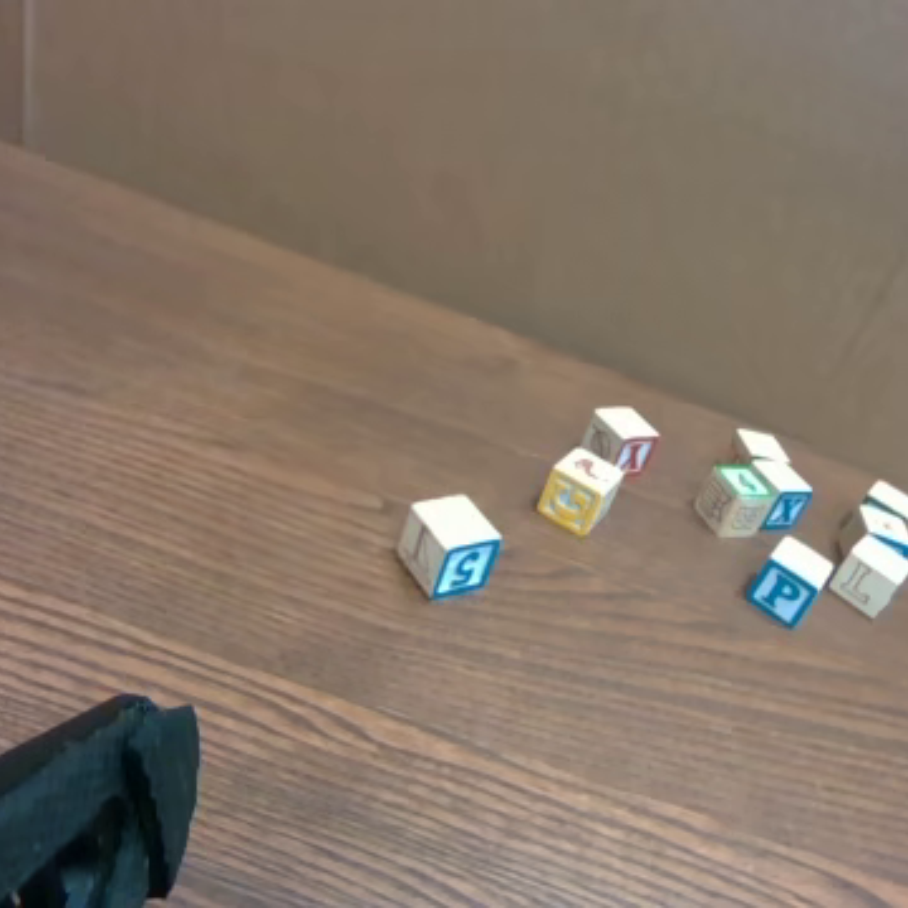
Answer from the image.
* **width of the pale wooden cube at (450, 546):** 39 millimeters
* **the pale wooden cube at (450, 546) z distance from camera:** 340 millimeters
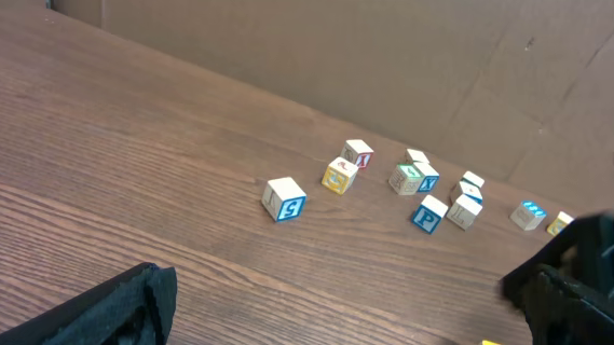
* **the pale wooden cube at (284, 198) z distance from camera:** 340 millimeters
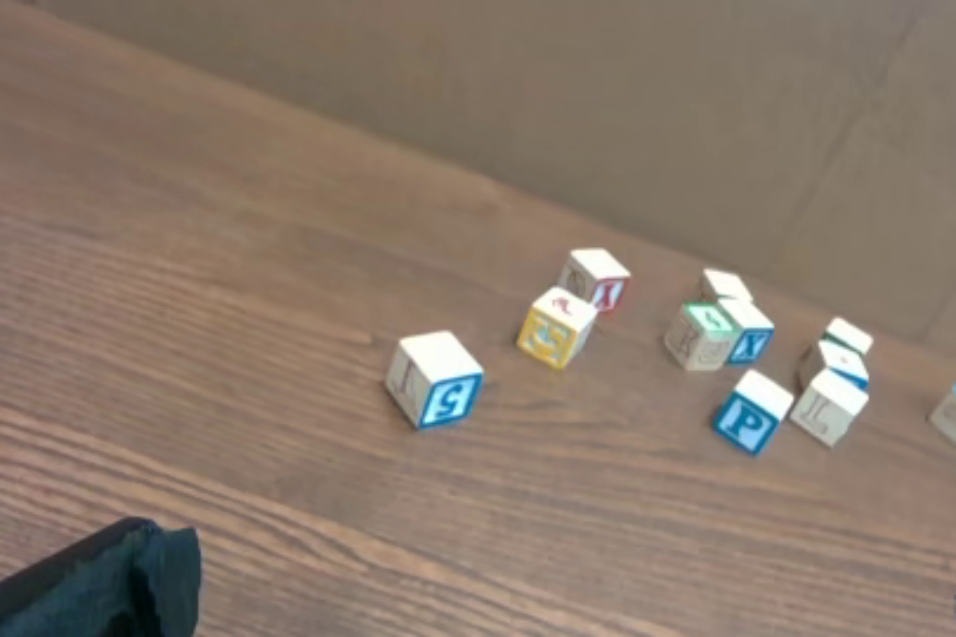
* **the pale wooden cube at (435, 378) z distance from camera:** 341 millimeters
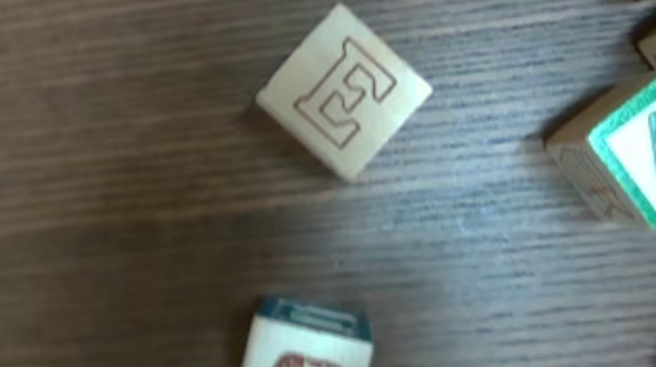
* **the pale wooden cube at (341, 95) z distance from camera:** 145 millimeters
